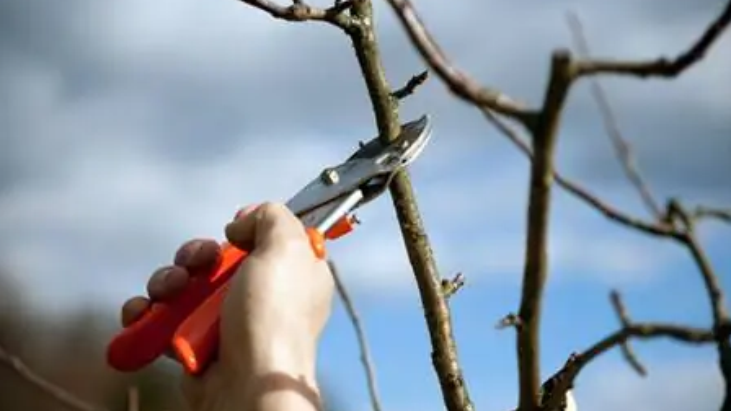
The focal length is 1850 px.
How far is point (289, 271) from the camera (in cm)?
90.8
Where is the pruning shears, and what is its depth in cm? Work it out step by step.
Position in the image: (318, 220)
Edge pixels: (123, 371), (429, 126)
Apparent size = √((429 − 123)² + (371 − 126)²) = 392 px
Real size ≈ 20.2 cm
Depth = focal length × real size ÷ apparent size = 1850 × 20.2 ÷ 392 = 95.3 cm
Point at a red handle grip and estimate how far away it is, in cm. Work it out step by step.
Position in the image: (185, 318)
Edge pixels: (116, 369), (314, 229)
Apparent size = √((314 − 116)² + (369 − 229)²) = 242 px
Real size ≈ 12.4 cm
Depth = focal length × real size ÷ apparent size = 1850 × 12.4 ÷ 242 = 94.8 cm
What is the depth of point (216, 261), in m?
0.960
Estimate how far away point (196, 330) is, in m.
0.918
